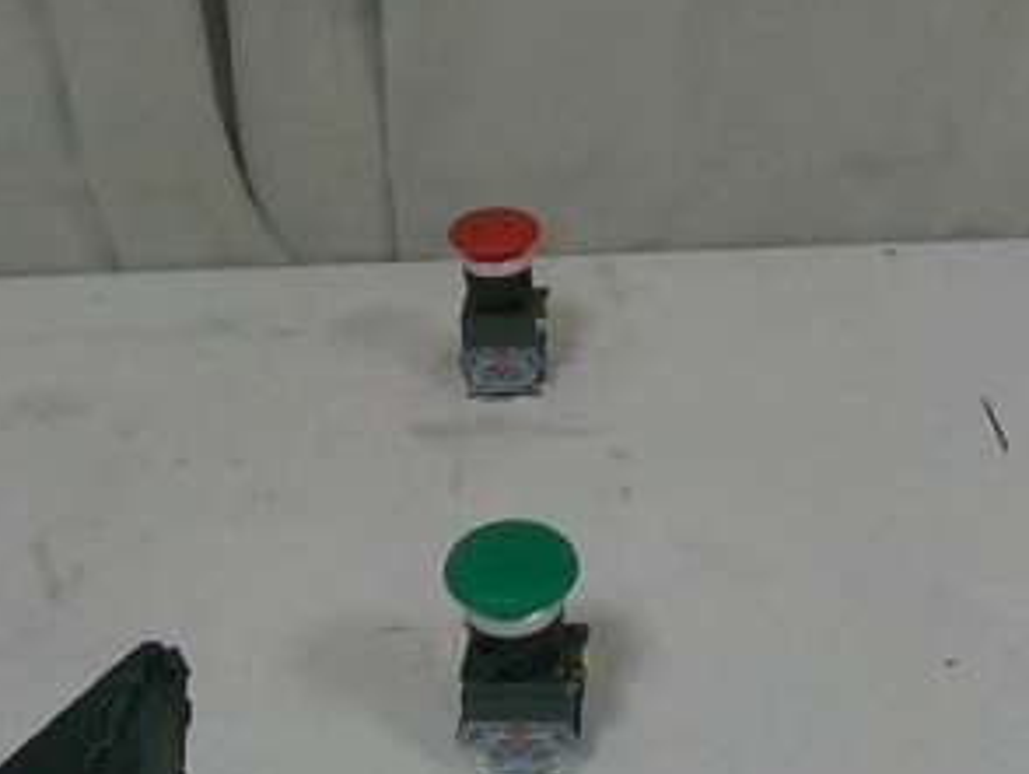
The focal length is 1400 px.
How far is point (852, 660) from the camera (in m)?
0.47
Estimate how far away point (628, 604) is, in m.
0.49
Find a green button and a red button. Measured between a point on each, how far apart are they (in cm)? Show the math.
Green button: at (512, 565), depth ≈ 40.3 cm
Red button: at (491, 232), depth ≈ 57.9 cm
Offset across the image ≈ 11.1 cm
Depth offset = 57.9 − 40.3 = 17.6 cm
Straight-line distance = √(offset across the image² + depth offset²) = √(11.1² + 17.6²) = 20.8 cm
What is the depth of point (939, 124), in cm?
67.0
